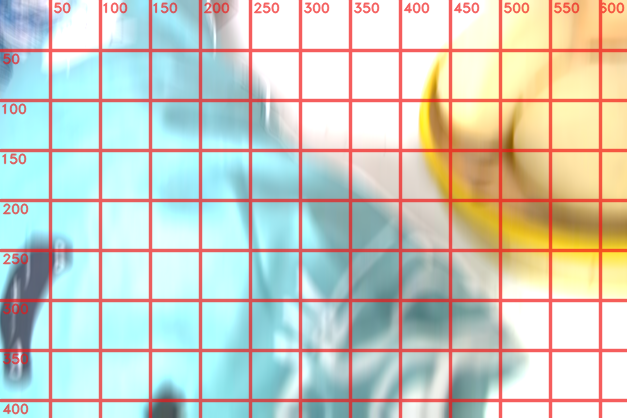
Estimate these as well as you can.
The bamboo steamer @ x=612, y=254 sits 16cm from the gripper's fingertips.
